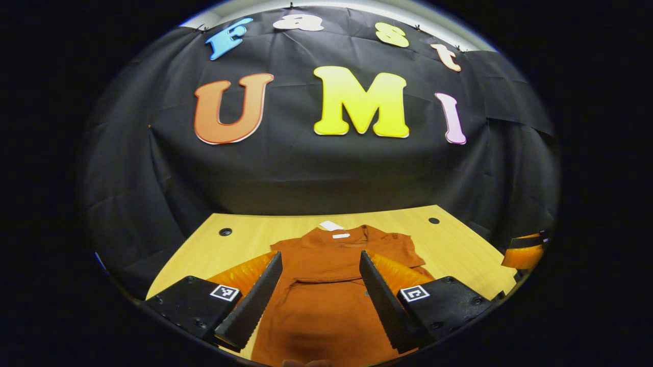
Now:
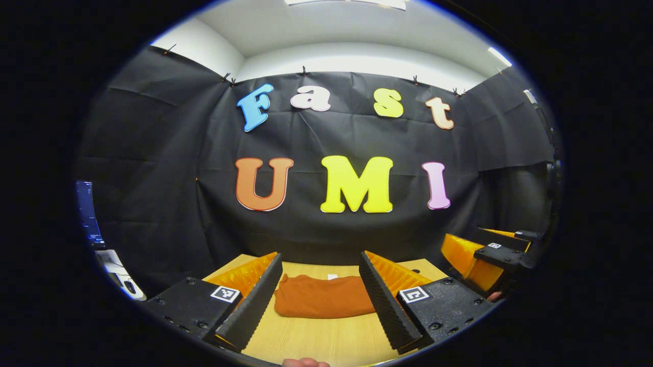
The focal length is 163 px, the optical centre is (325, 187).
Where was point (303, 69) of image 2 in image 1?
[290, 5]
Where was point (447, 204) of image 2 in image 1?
[463, 140]
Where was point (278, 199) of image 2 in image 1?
[252, 123]
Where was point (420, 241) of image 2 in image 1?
[435, 182]
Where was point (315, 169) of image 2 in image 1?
[305, 82]
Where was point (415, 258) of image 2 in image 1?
[430, 203]
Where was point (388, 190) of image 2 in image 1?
[404, 110]
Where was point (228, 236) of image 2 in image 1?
[194, 192]
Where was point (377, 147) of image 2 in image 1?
[384, 66]
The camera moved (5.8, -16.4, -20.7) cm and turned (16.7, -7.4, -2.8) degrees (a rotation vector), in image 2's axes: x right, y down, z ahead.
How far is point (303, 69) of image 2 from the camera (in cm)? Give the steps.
Same point in image 1: (290, 5)
Lens distortion: too large to triangulate
Depth ≈ 78.5 cm
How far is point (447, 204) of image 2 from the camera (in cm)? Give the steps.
Same point in image 1: (463, 140)
Lens distortion: too large to triangulate
Depth ≈ 69.6 cm
